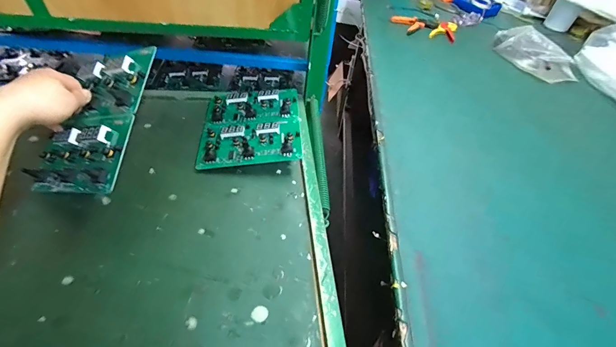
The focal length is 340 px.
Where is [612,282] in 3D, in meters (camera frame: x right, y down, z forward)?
(0.586, 0.210, 0.650)

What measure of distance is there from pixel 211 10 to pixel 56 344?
0.494 meters

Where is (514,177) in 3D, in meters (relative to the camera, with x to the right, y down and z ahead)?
(0.511, 0.011, 0.835)

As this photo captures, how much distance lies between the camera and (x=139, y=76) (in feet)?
1.429

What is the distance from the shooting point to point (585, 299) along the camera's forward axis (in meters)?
0.606

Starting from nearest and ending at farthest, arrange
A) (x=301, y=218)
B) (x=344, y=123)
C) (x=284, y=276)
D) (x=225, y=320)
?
1. (x=225, y=320)
2. (x=284, y=276)
3. (x=301, y=218)
4. (x=344, y=123)

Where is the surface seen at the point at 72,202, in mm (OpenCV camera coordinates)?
(-318, 39, 454)

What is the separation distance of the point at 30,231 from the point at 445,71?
3.768 feet

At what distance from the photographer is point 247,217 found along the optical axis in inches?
18.59

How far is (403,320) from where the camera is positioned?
19.83 inches

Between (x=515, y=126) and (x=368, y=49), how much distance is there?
515mm

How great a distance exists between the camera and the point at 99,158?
41.4cm

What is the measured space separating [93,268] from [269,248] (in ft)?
0.684

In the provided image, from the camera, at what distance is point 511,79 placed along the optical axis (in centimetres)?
118.1

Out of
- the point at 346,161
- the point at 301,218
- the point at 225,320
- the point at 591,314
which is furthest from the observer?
the point at 346,161

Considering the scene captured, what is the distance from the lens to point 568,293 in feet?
2.054

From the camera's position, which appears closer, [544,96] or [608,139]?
[608,139]

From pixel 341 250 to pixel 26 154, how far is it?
0.938m

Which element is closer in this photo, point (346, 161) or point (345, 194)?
point (345, 194)

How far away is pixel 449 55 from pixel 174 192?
1.100 metres

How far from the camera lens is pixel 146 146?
0.551 metres

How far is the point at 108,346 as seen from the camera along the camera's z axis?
34.6cm

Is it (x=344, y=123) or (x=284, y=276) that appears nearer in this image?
(x=284, y=276)
